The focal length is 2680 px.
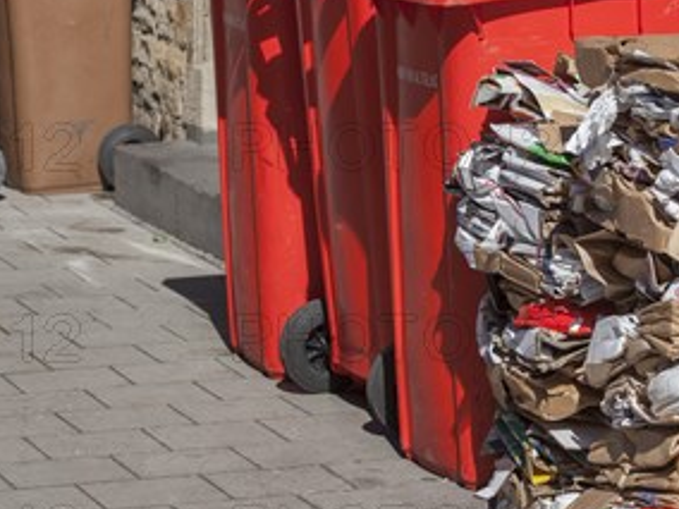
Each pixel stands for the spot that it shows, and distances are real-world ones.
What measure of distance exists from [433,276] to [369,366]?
2.53 feet

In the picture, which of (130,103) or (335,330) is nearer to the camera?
(335,330)

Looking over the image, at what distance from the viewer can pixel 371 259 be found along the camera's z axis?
24.9ft

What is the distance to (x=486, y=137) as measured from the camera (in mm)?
6631

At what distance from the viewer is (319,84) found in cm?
767

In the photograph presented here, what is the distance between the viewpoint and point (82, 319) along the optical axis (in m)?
9.18

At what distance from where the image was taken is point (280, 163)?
26.8 feet

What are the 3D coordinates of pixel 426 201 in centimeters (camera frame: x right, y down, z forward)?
(23, -14, 702)

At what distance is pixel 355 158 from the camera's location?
7.55 meters

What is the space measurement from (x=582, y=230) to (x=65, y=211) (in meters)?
5.24

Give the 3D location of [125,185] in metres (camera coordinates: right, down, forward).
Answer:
(-0.88, -0.29, 11.09)

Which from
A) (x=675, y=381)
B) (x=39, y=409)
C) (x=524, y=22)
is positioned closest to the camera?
(x=675, y=381)

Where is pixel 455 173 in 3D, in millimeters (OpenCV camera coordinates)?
(288, -202, 6652)

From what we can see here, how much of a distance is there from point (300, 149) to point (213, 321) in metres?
1.19

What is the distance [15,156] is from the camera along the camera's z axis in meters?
11.4

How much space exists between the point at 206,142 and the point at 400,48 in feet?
14.0

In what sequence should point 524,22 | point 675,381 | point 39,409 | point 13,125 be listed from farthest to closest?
point 13,125
point 39,409
point 524,22
point 675,381

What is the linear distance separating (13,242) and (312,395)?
2.72 metres

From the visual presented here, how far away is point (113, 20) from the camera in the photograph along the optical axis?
11.3 meters

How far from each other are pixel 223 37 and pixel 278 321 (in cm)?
93

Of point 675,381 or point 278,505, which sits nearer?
point 675,381

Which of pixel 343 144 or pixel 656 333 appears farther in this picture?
pixel 343 144

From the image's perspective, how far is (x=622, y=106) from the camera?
5.91m
